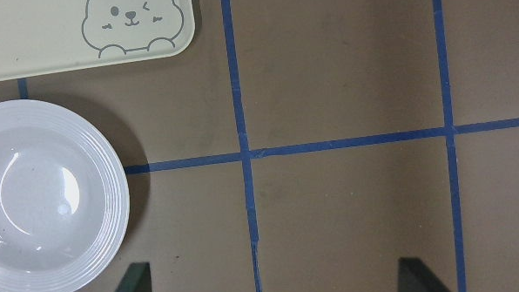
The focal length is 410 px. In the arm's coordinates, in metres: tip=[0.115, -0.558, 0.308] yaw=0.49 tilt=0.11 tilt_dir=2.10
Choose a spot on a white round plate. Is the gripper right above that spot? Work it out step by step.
White round plate: at (45, 201)
Spot straight below the gripper: (255, 172)
Error right in the picture ~ -0.245 m
Error up in the picture ~ -0.028 m
Picture right, in the arm's axes = (cos(yaw), sin(yaw)) = (cos(0.49), sin(0.49)) = (0.882, 0.471)
Picture up, in the arm's axes = (-sin(yaw), cos(yaw)) = (-0.471, 0.882)
Move = error right * picture right + error up * picture up = -0.245 * (0.882, 0.471) + (-0.028) * (-0.471, 0.882) = (-0.203, -0.140) m
Goal = tip + move = (0.115, -0.558) + (-0.203, -0.140) = (-0.088, -0.698) m
Distance to move = sqrt((-0.203)**2 + (-0.140)**2) = 0.247 m
Lined up (within 0.02 m)? 0.247 >= 0.02, so no
